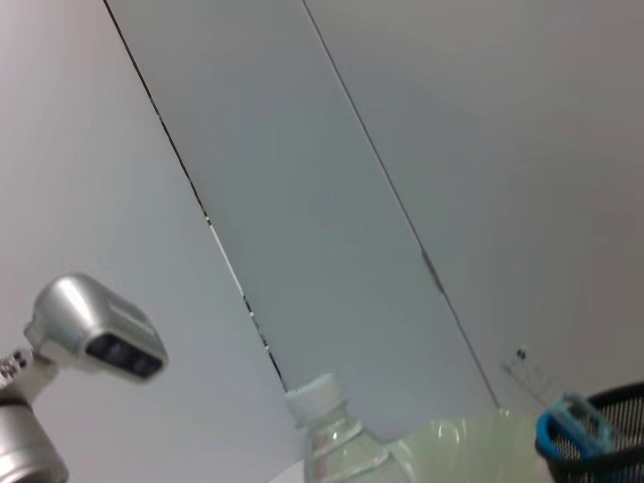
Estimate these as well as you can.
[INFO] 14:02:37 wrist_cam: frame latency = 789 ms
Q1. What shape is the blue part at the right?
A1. A rounded loop

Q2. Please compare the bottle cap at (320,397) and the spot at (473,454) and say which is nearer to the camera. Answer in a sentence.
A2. Between the bottle cap at (320,397) and the spot at (473,454), the one closer to the camera is the bottle cap.

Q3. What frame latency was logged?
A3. The logged frame latency was 789 ms.

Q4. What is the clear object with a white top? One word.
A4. Bottle

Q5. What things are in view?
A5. A silver device with a dark front, a clear bottle with a white cap, a pale greenish object, and a black mesh container holding blue items are in front of a pale panelled wall.

